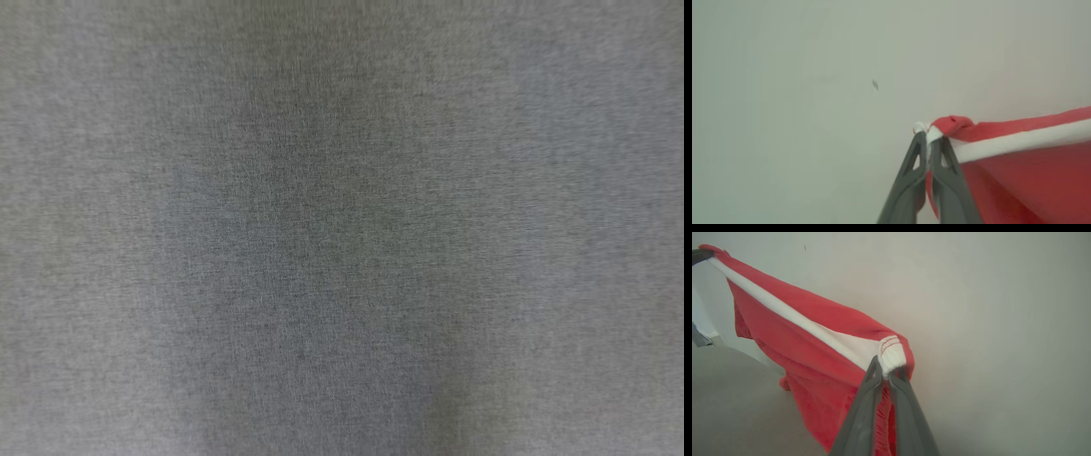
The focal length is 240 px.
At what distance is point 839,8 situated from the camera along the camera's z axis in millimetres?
216

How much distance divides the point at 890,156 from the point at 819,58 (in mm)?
112

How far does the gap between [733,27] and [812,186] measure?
0.481 ft

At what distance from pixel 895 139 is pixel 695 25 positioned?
7.25 inches

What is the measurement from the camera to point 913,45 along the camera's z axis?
234 millimetres

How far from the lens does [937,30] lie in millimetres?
238

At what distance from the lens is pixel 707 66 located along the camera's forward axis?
0.202 m

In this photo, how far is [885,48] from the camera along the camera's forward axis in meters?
0.229

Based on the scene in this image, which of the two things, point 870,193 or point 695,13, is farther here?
point 870,193

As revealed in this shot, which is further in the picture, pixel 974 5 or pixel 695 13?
pixel 974 5

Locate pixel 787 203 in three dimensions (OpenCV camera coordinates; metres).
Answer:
(-0.098, 0.086, 0.230)

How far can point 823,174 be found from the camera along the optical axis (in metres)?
0.233

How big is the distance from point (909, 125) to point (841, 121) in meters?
0.067

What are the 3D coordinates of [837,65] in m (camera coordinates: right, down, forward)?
(-0.047, -0.041, 0.222)

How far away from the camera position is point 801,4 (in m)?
0.210

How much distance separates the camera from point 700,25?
199 millimetres

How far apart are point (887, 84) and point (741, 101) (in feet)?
0.400

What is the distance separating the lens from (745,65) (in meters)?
0.207

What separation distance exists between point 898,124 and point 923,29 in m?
0.096

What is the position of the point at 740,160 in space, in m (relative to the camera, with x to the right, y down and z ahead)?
(-0.129, 0.042, 0.216)
